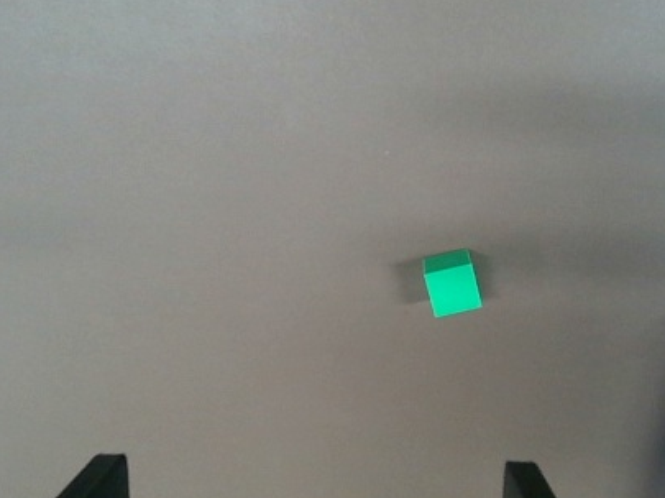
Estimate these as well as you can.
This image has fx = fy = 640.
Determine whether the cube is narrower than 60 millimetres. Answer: yep
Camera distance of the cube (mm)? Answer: Looks like 448 millimetres.
